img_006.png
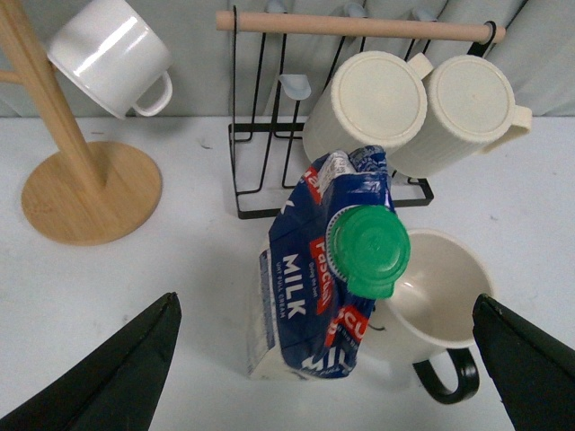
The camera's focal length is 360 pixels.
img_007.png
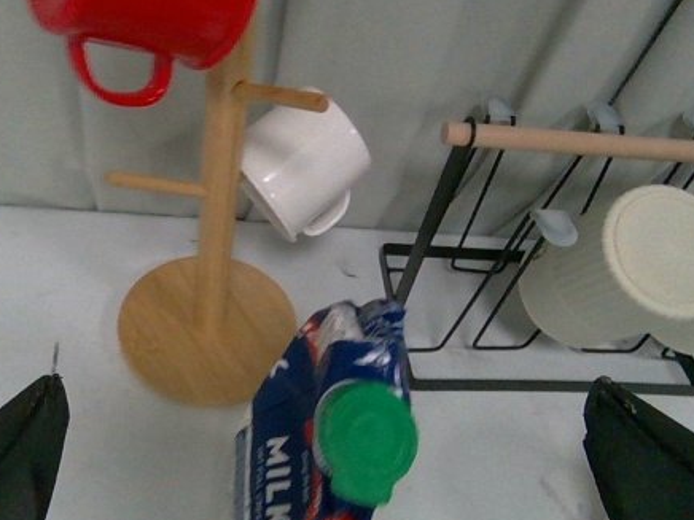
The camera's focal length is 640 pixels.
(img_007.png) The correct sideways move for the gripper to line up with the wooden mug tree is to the left.
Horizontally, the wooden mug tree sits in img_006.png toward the left.
